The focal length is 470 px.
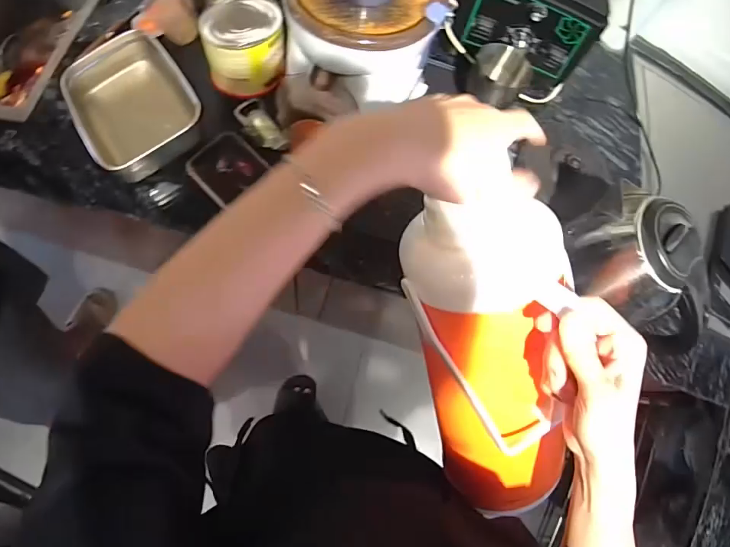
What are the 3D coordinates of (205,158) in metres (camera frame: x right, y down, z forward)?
(-0.198, -0.149, 0.559)

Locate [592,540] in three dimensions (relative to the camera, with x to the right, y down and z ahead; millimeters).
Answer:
(186, 198, 290)

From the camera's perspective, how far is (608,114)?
0.695 metres

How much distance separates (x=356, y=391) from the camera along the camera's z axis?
1.393m

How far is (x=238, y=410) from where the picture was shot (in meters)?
1.283

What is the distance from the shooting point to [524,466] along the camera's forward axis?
0.403m

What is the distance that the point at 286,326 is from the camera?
4.622 feet

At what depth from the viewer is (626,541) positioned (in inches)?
11.31

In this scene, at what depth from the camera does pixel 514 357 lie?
12.96 inches

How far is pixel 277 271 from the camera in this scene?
0.781 feet

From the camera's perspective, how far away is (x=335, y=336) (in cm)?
139.9
